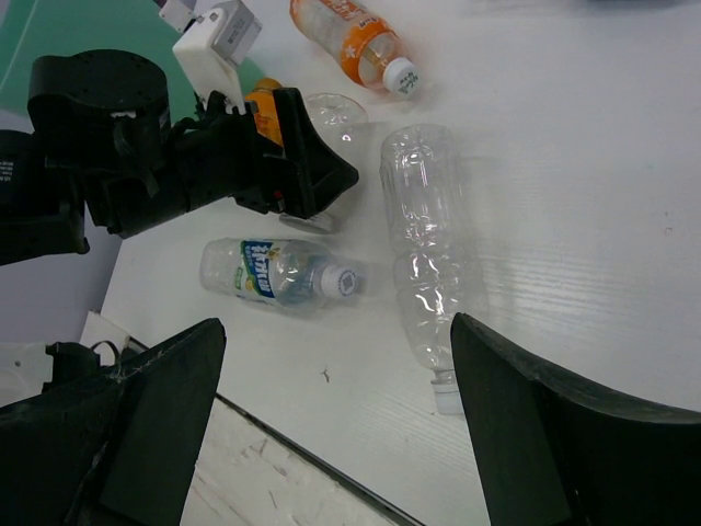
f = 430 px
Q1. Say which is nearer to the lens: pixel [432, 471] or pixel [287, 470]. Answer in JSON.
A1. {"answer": "pixel [432, 471]"}

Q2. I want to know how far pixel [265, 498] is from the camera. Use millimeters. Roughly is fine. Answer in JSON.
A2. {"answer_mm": 420}

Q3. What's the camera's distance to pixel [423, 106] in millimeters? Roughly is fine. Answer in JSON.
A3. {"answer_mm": 405}

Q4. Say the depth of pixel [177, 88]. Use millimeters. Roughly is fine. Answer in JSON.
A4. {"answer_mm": 499}

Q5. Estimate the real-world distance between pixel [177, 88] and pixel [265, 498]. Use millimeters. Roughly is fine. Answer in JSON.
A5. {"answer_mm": 456}

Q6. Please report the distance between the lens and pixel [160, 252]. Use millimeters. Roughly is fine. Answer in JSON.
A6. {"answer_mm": 680}

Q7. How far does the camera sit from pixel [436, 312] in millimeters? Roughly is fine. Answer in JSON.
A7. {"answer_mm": 302}

